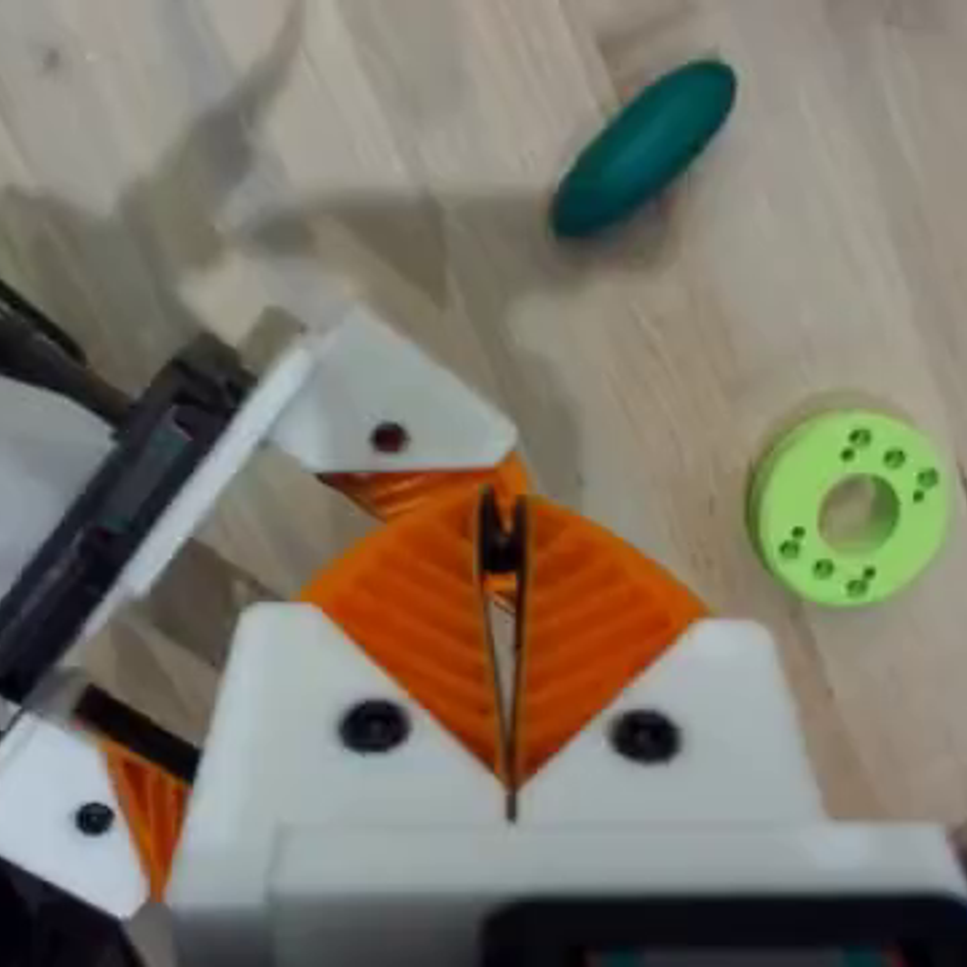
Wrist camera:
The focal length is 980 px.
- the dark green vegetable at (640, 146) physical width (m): 0.035
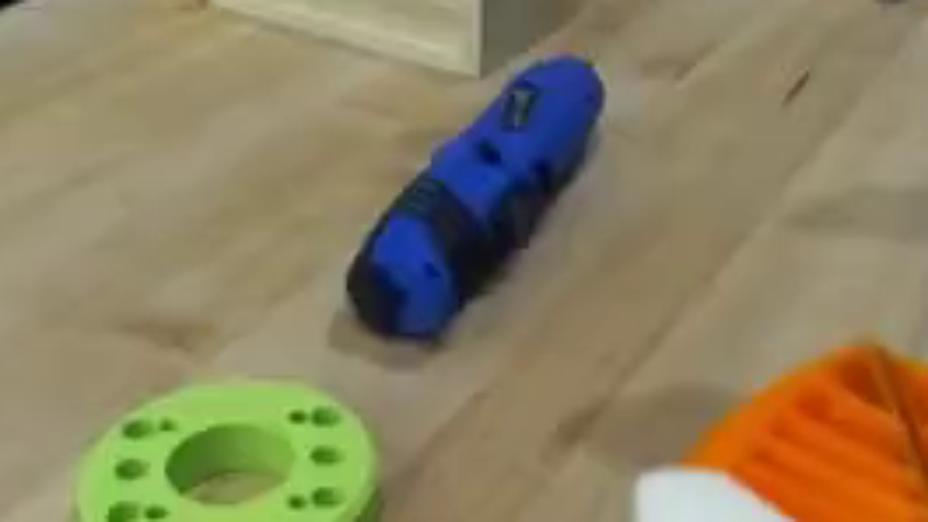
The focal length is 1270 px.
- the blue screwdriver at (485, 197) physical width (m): 0.053
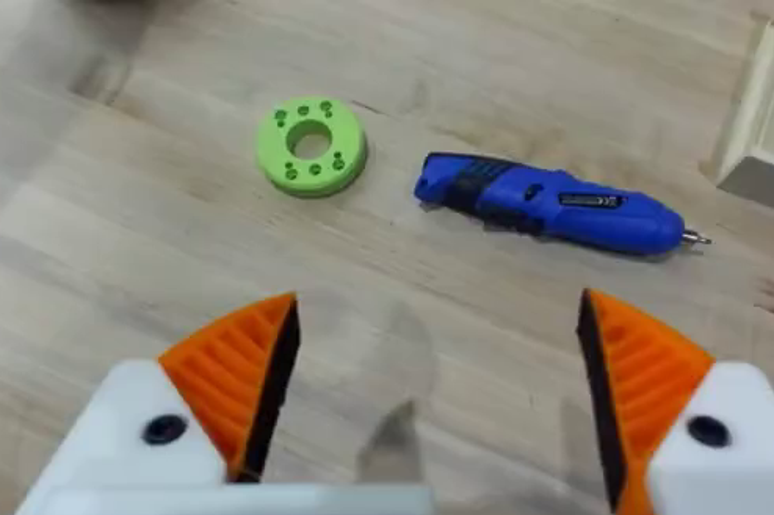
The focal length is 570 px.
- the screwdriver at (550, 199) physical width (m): 0.051
